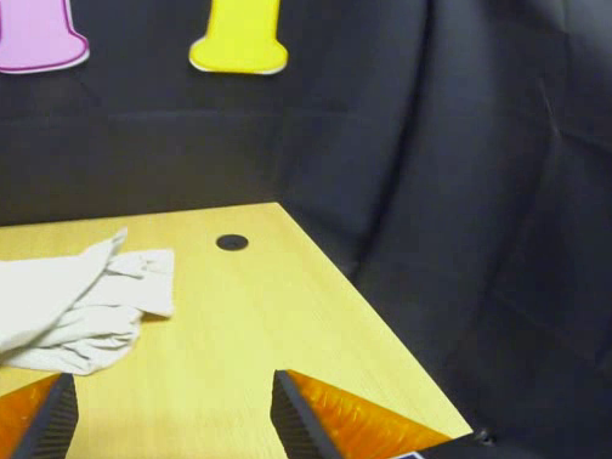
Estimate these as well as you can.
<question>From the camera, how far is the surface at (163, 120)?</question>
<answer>about 57.6 centimeters</answer>
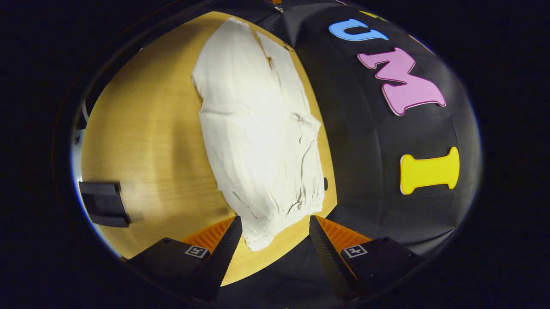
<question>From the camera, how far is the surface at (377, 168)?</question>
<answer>about 44.5 centimeters</answer>
